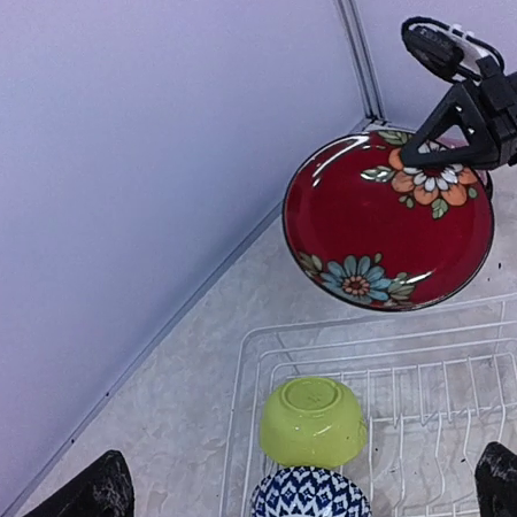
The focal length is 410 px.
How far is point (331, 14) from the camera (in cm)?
67.4
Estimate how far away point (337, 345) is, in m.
0.486
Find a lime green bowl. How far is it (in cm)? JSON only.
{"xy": [313, 426], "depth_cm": 34.9}
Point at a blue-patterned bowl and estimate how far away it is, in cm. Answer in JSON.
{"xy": [305, 507], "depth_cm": 29.5}
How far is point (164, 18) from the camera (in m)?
0.460
